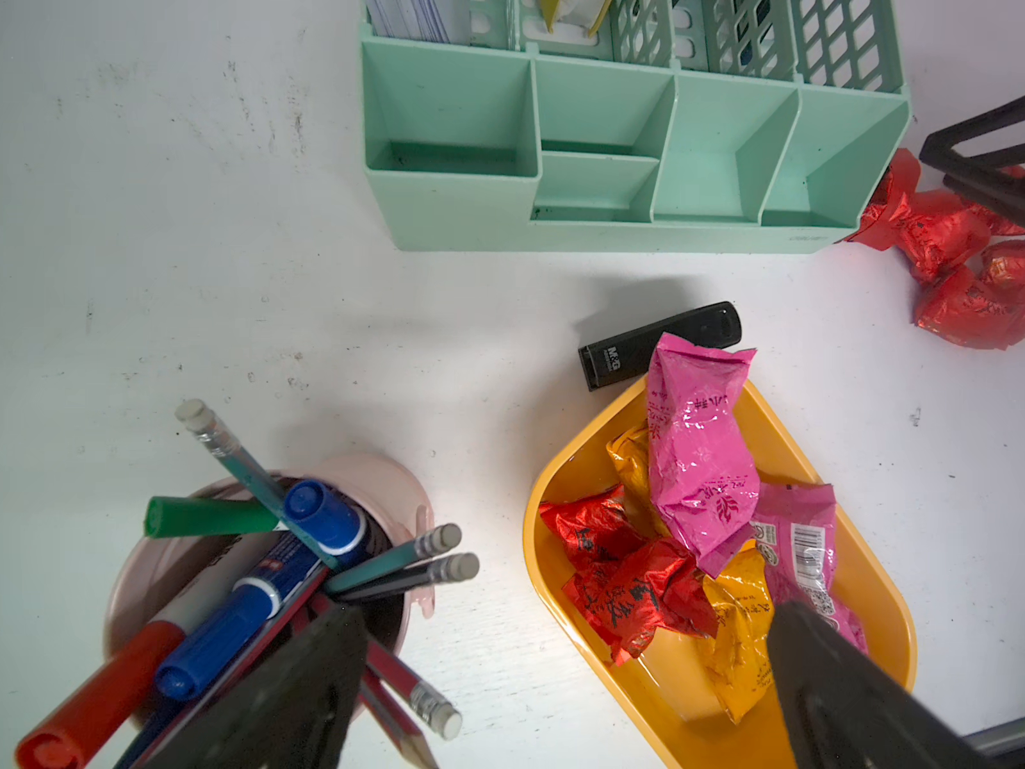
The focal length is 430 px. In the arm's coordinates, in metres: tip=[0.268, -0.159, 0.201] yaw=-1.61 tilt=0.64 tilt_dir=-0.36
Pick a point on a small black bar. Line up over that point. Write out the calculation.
Small black bar: at (626, 357)
Going straight down, the gripper lands at: (503, 500)
Error right in the image ≈ 0.074 m
Error up in the image ≈ 0.087 m
Image right, in the arm's axes = (cos(yaw), sin(yaw)) = (cos(-1.61), sin(-1.61)) = (-0.039, -0.999)
Image up, in the arm's axes = (-sin(yaw), cos(yaw)) = (0.999, -0.039)
Move = error right × image right + error up × image up = 0.074 × (-0.039, -0.999) + 0.087 × (0.999, -0.039) = (0.084, -0.077) m
Goal = tip + move = (0.268, -0.159) + (0.084, -0.077) = (0.352, -0.236) m
Length of the move = √(0.084² + (-0.077)²) = 0.114 m
Lined up already (within 0.02 m)? 0.114 ≥ 0.02, so no
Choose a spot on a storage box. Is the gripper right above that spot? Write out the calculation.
Storage box: at (662, 692)
Going straight down, the gripper lands at: (503, 500)
Error right in the image ≈ 0.108 m
Error up in the image ≈ -0.121 m
Image right, in the arm's axes = (cos(yaw), sin(yaw)) = (cos(-1.61), sin(-1.61)) = (-0.039, -0.999)
Image up, in the arm's axes = (-sin(yaw), cos(yaw)) = (0.999, -0.039)
Move = error right × image right + error up × image up = 0.108 × (-0.039, -0.999) + (-0.121) × (0.999, -0.039) = (-0.125, -0.103) m
Goal = tip + move = (0.268, -0.159) + (-0.125, -0.103) = (0.143, -0.262) m
Length of the move = √((-0.125)² + (-0.103)²) = 0.162 m
Lined up (within 0.02 m)? 0.162 ≥ 0.02, so no
